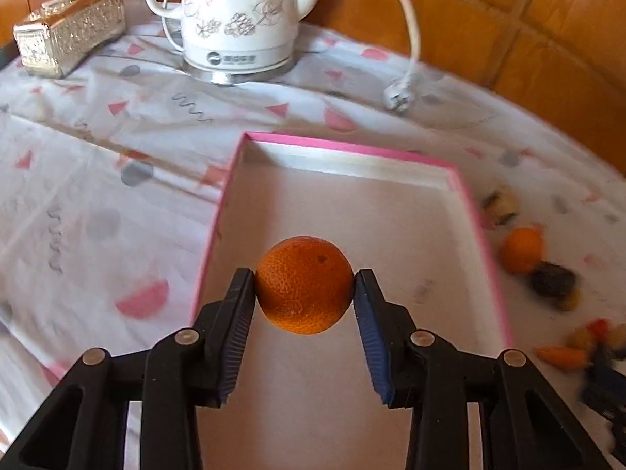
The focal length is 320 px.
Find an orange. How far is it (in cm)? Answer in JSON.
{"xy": [304, 275], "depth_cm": 10.6}
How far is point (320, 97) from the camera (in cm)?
32.2
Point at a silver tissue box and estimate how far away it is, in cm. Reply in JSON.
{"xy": [57, 35], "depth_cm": 30.1}
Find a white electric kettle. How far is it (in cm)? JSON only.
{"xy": [243, 4], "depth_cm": 29.0}
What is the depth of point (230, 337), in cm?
7.9
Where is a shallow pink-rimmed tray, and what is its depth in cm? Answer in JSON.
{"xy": [304, 431], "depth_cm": 13.7}
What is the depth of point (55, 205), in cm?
21.0
